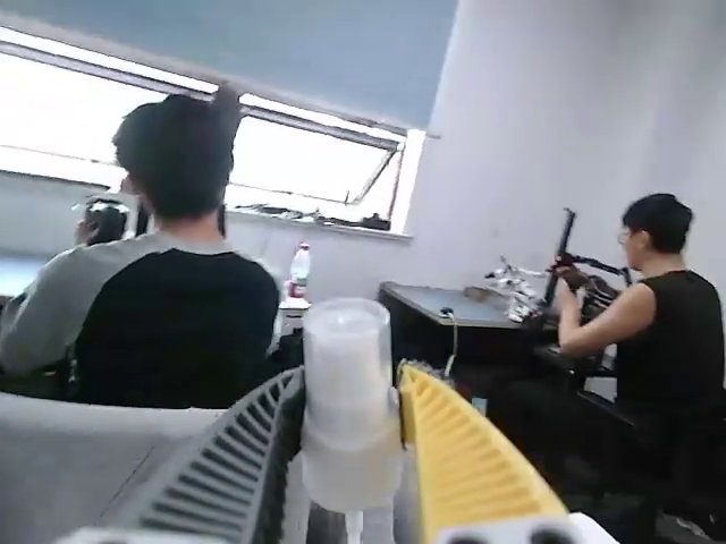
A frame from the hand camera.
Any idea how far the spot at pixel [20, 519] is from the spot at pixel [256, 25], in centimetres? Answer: Somewhere around 214.7 centimetres.
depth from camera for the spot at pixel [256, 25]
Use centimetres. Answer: 221.1 centimetres.
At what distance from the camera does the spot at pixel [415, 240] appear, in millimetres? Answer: Close to 3029 millimetres.
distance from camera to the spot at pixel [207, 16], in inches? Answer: Approximately 84.1 inches.
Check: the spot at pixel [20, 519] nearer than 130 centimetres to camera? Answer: yes
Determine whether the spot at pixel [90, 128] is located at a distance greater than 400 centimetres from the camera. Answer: no
